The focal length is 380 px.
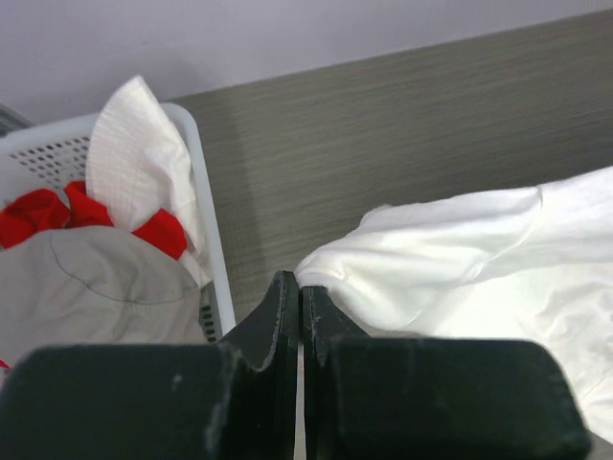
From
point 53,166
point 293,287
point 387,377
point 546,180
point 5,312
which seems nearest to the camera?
point 387,377

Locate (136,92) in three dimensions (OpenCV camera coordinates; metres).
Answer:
(-0.164, -0.133, 0.357)

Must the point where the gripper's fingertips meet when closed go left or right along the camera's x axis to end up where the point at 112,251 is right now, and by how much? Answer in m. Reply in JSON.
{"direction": "left", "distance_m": 0.178}

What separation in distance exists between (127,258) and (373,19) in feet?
1.275

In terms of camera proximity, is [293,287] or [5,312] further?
[5,312]

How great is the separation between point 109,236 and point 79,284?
1.95 inches

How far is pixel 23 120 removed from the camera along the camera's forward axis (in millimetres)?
472

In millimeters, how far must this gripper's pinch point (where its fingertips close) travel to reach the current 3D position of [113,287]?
262

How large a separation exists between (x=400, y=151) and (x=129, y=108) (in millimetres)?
329

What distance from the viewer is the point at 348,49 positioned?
50.0 cm

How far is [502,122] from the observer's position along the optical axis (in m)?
0.509

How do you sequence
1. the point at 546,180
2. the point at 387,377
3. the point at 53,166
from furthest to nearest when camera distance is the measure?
the point at 546,180 > the point at 53,166 > the point at 387,377

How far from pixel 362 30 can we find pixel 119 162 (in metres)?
0.333

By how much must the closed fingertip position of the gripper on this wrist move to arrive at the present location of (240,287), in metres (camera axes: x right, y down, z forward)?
(-0.080, 0.052, 0.325)

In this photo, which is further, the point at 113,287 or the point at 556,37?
the point at 556,37

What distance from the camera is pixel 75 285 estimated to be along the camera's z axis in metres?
0.334

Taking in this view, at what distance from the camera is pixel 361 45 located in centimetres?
49.7

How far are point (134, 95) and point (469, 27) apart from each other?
17.40 inches

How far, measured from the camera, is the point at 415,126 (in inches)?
20.03

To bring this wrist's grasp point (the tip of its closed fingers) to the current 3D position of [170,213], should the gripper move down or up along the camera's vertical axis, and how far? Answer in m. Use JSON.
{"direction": "up", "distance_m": 0.038}

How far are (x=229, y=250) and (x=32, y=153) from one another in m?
0.244

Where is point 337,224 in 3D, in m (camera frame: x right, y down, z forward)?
(0.039, -0.010, 0.487)

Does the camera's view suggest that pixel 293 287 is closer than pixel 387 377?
No

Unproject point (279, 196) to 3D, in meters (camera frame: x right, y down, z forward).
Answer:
(-0.037, -0.046, 0.493)

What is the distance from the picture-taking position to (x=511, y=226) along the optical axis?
0.581 ft

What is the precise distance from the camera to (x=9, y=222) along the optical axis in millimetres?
397

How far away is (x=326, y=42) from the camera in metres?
0.477
